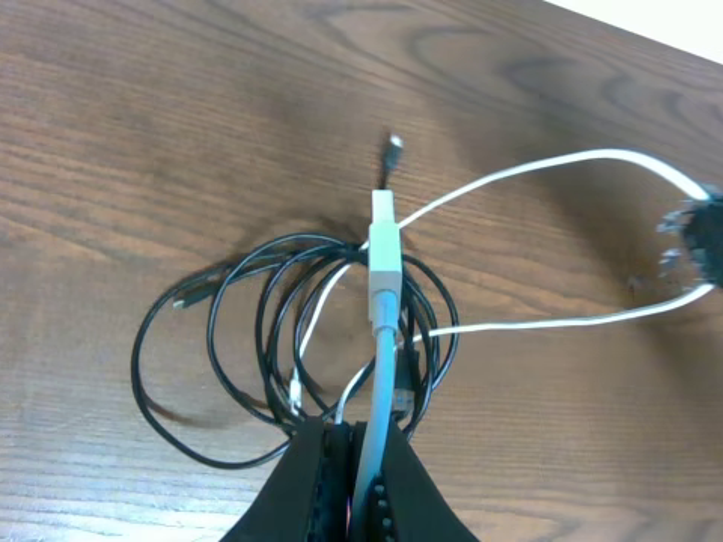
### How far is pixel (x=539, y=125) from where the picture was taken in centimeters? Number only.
50.4

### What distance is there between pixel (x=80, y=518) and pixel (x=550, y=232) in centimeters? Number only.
45.0

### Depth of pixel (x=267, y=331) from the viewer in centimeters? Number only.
37.1

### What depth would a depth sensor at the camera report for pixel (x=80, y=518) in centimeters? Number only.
30.8

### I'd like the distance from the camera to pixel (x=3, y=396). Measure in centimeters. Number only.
30.6

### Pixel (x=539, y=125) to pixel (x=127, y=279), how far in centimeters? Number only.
41.4

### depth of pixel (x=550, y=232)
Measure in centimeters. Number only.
48.2

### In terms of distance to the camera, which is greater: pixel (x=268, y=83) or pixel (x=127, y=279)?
pixel (x=268, y=83)

